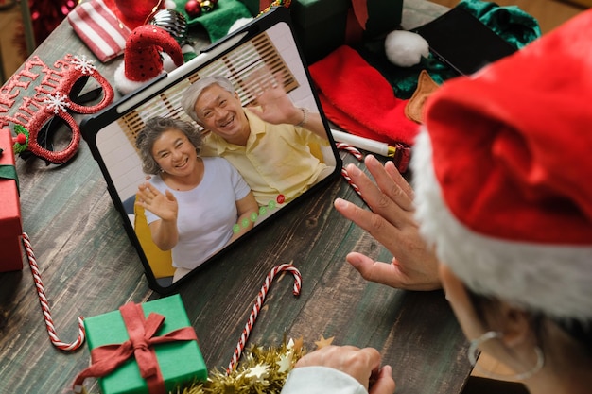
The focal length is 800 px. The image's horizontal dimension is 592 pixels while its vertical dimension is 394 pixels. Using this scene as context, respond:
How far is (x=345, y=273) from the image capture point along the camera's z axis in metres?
1.22

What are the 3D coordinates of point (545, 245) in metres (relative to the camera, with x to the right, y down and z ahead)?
(0.19, 0.04, 0.60)

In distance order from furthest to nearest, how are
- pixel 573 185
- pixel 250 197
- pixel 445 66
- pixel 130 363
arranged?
pixel 445 66
pixel 250 197
pixel 130 363
pixel 573 185

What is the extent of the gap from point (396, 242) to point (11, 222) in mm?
554

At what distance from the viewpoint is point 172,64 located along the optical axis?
4.67ft

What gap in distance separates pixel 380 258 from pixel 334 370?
0.25m

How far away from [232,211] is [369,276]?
0.23 m

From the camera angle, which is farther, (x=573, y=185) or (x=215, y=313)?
(x=215, y=313)

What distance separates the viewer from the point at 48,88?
1.40 m

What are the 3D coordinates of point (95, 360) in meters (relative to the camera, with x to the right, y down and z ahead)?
(-0.26, 0.21, 1.04)

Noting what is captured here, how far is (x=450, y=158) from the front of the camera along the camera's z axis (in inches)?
24.6

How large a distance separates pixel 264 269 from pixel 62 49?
606 mm

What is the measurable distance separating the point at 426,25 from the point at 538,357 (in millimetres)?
974

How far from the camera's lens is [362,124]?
140 cm

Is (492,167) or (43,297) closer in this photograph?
(492,167)

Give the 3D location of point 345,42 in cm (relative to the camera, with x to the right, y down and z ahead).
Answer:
(10, -30, 153)

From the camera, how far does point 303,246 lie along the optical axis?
1.25 metres

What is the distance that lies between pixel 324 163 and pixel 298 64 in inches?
6.6

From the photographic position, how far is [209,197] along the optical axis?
3.94 feet

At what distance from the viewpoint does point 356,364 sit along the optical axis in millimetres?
1053

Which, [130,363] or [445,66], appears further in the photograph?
[445,66]

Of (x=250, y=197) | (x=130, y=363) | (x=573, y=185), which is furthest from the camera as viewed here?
(x=250, y=197)

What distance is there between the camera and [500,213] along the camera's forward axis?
60 cm
